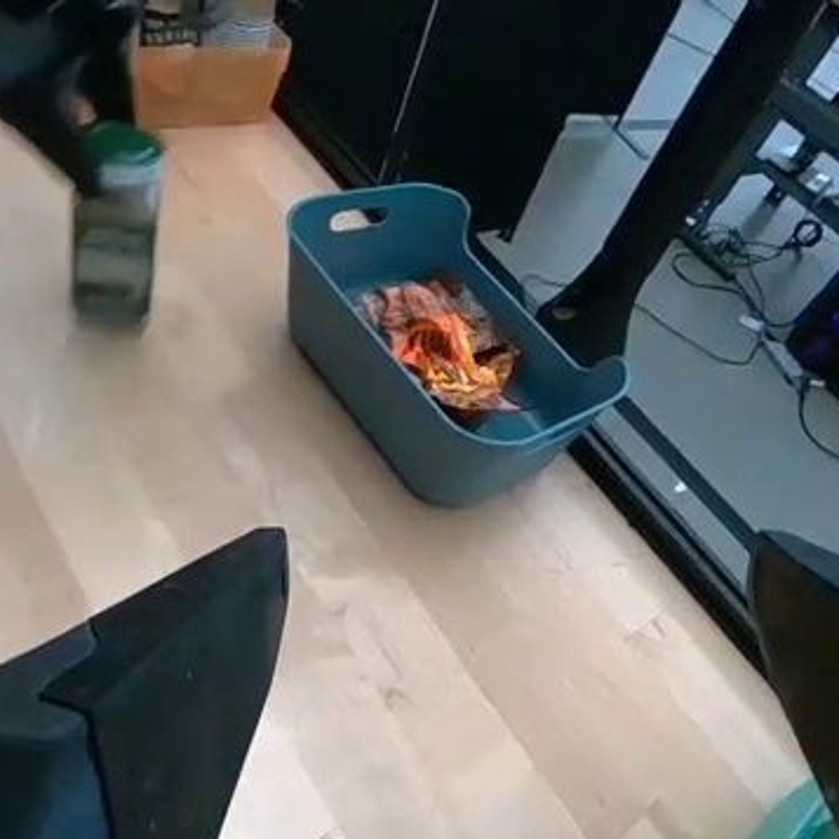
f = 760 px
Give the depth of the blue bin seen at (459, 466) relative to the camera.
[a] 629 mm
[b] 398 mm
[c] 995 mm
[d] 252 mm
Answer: [b] 398 mm
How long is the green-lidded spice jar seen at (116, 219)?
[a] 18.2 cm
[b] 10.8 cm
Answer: [b] 10.8 cm
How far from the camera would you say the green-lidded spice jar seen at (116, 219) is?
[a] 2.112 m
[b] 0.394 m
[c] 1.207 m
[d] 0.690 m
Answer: [b] 0.394 m
